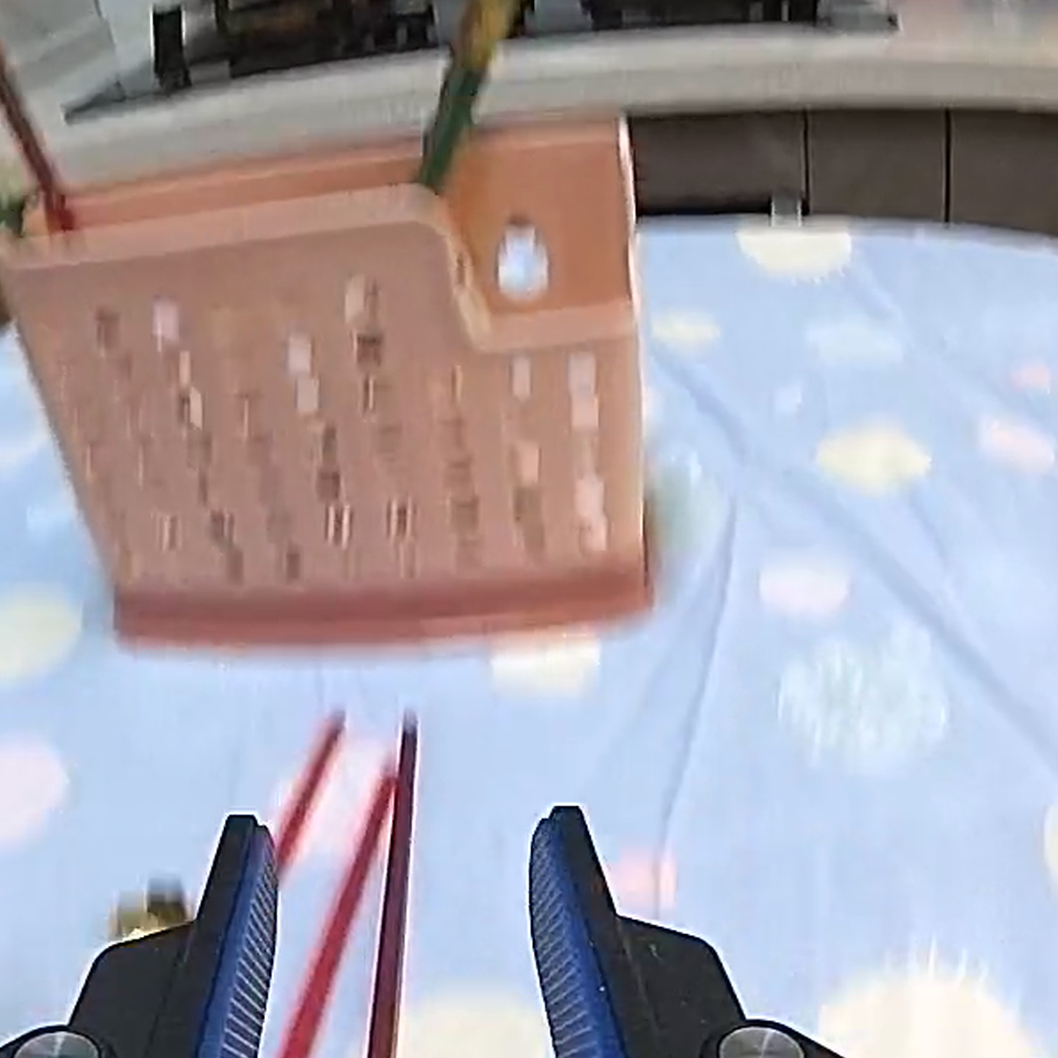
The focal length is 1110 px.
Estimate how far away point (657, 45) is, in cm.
79.2
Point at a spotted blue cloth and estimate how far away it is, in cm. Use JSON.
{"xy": [1012, 629], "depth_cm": 30.9}
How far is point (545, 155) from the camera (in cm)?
31.2
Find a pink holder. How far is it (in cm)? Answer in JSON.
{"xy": [339, 435], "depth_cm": 31.2}
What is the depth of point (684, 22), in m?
0.85
